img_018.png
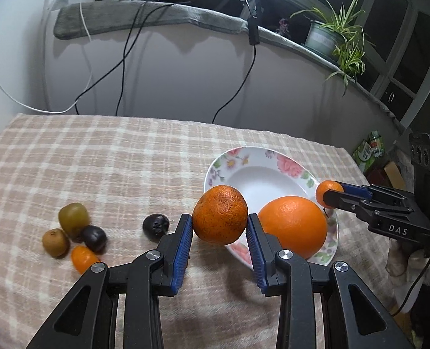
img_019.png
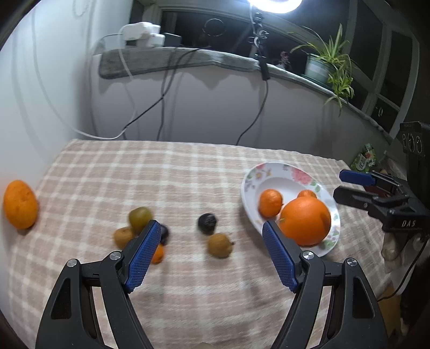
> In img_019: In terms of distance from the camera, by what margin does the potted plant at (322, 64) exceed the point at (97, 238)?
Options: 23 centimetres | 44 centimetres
23 centimetres
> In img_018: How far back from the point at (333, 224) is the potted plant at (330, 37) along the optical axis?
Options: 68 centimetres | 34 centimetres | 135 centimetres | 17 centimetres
17 centimetres
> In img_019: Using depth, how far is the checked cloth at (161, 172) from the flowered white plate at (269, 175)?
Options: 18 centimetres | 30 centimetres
18 centimetres
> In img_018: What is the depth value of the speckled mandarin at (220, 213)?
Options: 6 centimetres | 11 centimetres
11 centimetres
